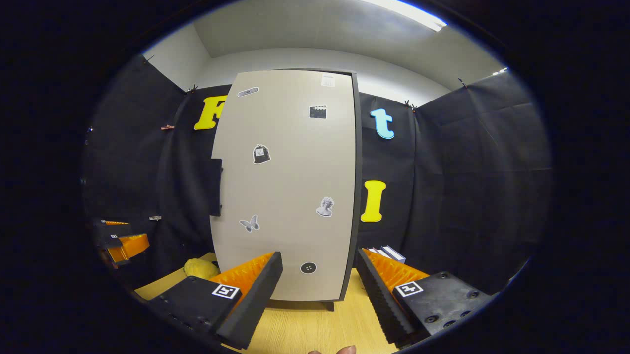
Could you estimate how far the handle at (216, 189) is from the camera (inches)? 11.3 inches
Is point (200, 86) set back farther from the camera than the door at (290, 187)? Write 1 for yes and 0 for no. 1
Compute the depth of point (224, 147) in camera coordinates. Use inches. 12.1 inches
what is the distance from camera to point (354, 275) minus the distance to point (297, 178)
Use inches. 11.2 inches
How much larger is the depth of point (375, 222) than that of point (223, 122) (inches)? 22.8 inches
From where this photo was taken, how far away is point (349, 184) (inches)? 13.1 inches
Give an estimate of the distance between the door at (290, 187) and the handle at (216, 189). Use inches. 6.4 inches
